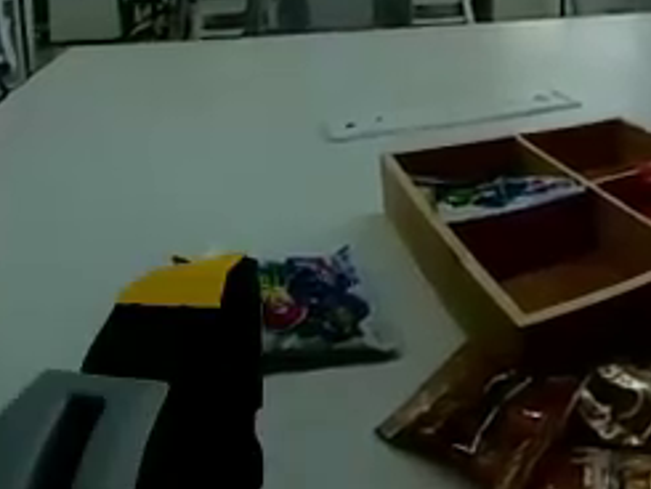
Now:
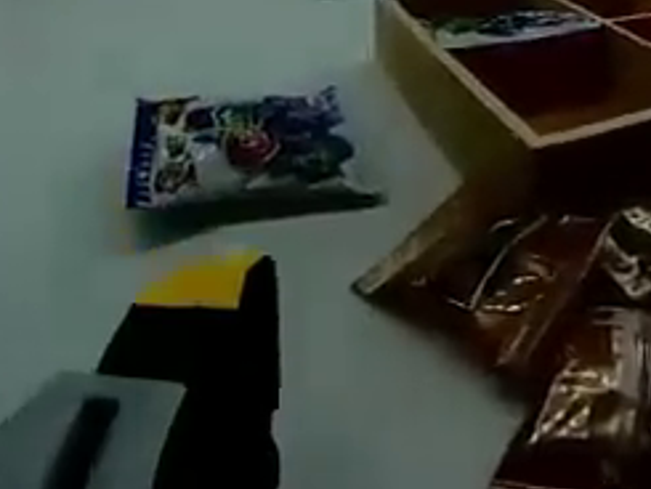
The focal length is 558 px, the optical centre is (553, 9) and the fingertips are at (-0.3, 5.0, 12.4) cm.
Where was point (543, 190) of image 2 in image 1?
[529, 357]
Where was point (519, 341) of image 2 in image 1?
[511, 476]
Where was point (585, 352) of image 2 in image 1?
[562, 485]
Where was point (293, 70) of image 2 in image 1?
[310, 216]
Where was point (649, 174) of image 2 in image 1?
[622, 334]
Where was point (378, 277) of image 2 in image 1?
[396, 424]
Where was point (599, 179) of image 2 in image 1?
[577, 344]
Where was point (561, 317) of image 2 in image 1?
[545, 456]
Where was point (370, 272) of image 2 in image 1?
[390, 419]
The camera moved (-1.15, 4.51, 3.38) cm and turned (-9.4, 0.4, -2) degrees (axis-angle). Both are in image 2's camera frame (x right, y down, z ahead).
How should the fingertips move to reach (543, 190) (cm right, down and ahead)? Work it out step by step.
Same point in image 1: (529, 357)
Lens distortion: too large to triangulate
Depth ≈ 18.0 cm
Right of the camera ≈ -0.3 cm
Down from the camera ≈ 6.0 cm
Offset = (right, down, depth) − fingertips = (-0.3, 6.0, 18.0) − (-0.3, 5.0, 12.4) = (0.0, 1.0, 5.6) cm
Between the fingers? no
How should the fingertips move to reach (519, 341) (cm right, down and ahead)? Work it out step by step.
Same point in image 1: (511, 476)
Lens distortion: too large to triangulate
Depth ≈ 13.0 cm
Right of the camera ≈ -0.9 cm
Down from the camera ≈ 8.9 cm
Offset = (right, down, depth) − fingertips = (-0.9, 8.9, 13.0) − (-0.3, 5.0, 12.4) = (-0.6, 3.9, 0.6) cm
Between the fingers? no
